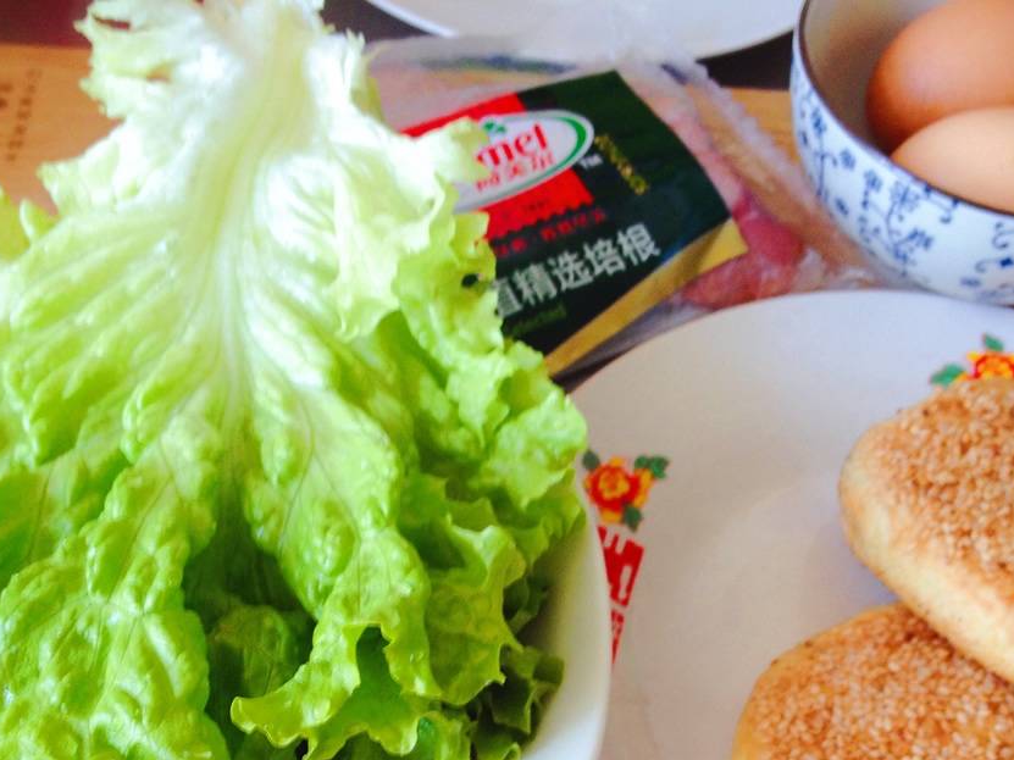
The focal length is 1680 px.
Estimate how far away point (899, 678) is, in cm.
38.3
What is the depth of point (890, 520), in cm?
39.4
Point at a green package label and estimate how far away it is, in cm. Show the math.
Position in the image: (588, 211)
Edge pixels: (537, 87), (633, 320)
Size in pixels = √((633 − 537)² + (320 − 87)²) = 252 px
Physical size ≈ 7.0 cm
Distance = focal length × physical size / size in pixels = 1680 × 7.0 / 252 = 46.7 cm
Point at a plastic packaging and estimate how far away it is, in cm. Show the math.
Position in the image: (618, 188)
Edge pixels: (371, 70), (863, 283)
Size in pixels = √((863 − 371)² + (283 − 70)²) = 536 px
Physical size ≈ 15.0 cm
Distance = focal length × physical size / size in pixels = 1680 × 15.0 / 536 = 47.0 cm
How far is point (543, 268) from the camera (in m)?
0.448
